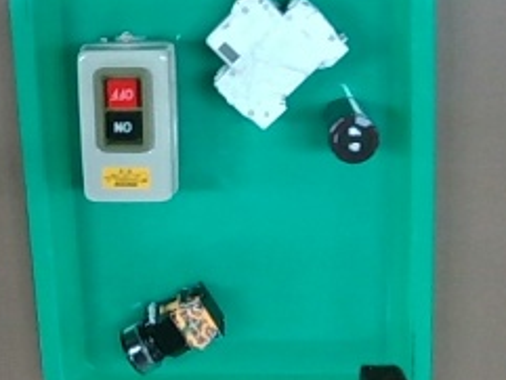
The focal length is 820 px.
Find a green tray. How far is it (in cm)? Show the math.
Position in the image: (309, 244)
Endpoints: (26, 179), (433, 179)
Size in pixels = 433 - 26 = 407 px
Real size ~ 26.7 cm
Depth = focal length * real size / size in pixels = 820 * 26.7 / 407 = 53.8 cm
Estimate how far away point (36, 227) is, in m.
0.555
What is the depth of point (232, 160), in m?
0.554
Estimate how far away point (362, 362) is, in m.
0.574
